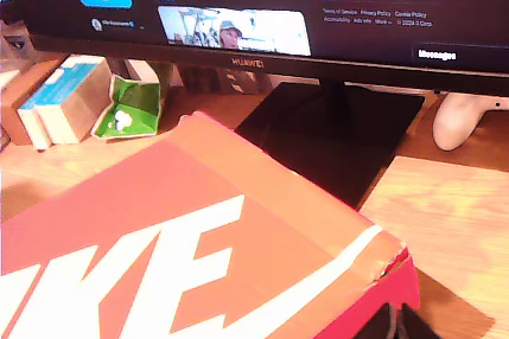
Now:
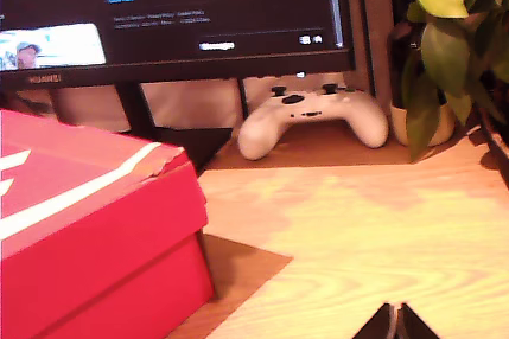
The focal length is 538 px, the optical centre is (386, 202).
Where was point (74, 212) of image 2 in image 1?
[296, 334]
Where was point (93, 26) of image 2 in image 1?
[300, 15]
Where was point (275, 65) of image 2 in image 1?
[503, 86]
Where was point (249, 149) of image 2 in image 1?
[445, 140]
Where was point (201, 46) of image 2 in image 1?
[417, 53]
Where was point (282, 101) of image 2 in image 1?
hidden
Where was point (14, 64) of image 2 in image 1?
[217, 42]
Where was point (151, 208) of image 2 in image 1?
[368, 314]
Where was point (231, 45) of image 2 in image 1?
[453, 56]
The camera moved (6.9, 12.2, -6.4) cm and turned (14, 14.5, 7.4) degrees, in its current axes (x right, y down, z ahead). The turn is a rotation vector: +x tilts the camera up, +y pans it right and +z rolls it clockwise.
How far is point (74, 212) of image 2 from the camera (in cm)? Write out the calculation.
In image 1: (296, 334)
Lens distortion: small
With the camera's turn undone = (296, 334) rotated by (-14, -14.5, -7.4) degrees = (160, 527)
Shift in y = 527 - 212 = 315 px
Pixels from centre = 527 - 202 = 325 px
Depth = (focal length * move down - pixels from centre * move ahead) / shift = (538 * 12.2 - 325 * (-6.4)) / 315 = (6563.6 - (-2080)) / 315 = 8643.6 / 315 = 27.4 cm
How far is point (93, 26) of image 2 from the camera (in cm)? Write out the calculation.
In image 1: (300, 15)
Lens distortion: small
With the camera's turn undone = (300, 15) rotated by (-14, -14.5, -7.4) degrees = (143, 166)
Shift in y = 166 - 26 = 140 px
Pixels from centre = 166 - 202 = -36 px
Depth = (focal length * move down - pixels from centre * move ahead) / shift = (538 * 12.2 - (-36) * (-6.4)) / 140 = (6563.6 - 230.4) / 140 = 6333.2 / 140 = 45.2 cm
